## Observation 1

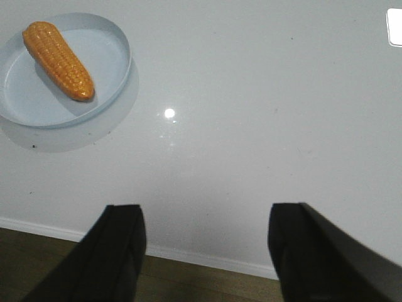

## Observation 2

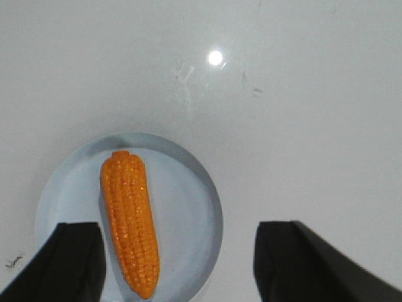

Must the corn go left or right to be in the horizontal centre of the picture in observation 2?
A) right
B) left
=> A)
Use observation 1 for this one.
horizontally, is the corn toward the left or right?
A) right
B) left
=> B)
